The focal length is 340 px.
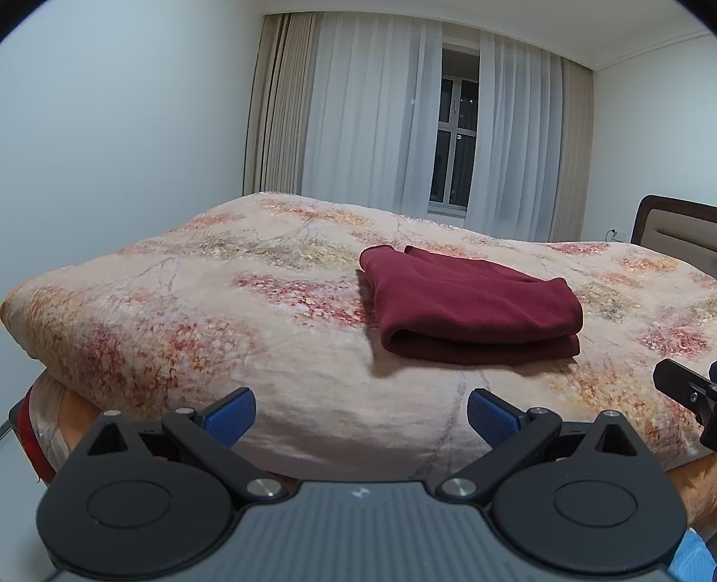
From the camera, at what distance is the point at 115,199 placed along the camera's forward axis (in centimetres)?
120.9

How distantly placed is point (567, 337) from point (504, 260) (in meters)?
0.470

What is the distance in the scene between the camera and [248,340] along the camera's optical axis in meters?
0.242

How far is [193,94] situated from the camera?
62.44 inches

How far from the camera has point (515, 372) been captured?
25.4 centimetres

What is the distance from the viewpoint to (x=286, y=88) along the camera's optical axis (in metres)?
2.378

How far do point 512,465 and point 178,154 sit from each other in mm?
2182

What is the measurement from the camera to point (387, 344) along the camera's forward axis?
25.1cm

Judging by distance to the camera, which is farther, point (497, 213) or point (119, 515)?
point (497, 213)

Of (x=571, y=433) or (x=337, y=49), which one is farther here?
(x=337, y=49)

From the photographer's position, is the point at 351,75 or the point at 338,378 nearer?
the point at 338,378

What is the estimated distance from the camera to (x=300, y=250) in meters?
0.494

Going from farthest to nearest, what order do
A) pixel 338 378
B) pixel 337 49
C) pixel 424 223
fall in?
pixel 337 49 → pixel 424 223 → pixel 338 378

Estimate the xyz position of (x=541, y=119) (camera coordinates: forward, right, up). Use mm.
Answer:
(2360, 1654, 1749)

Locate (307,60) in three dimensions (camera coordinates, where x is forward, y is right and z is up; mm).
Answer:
(2279, -475, 2185)

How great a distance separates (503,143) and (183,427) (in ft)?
10.285

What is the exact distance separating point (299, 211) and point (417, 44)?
8.605 feet

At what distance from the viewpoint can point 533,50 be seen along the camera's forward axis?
2105mm

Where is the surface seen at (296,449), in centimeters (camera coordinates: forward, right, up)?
(20.1, -4.2, -9.1)

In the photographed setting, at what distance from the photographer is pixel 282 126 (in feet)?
8.230

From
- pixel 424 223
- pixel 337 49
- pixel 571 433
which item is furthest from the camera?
pixel 337 49

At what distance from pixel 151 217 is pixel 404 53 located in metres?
2.425

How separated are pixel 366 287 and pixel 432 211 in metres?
2.759
